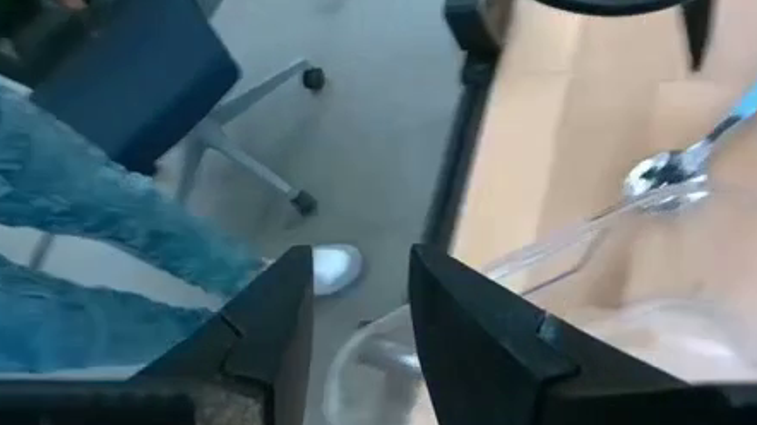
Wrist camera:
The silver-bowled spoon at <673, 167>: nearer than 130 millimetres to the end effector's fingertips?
no
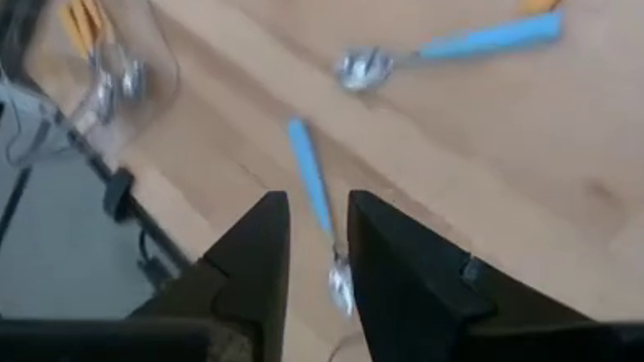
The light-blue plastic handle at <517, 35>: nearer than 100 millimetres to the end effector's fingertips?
no
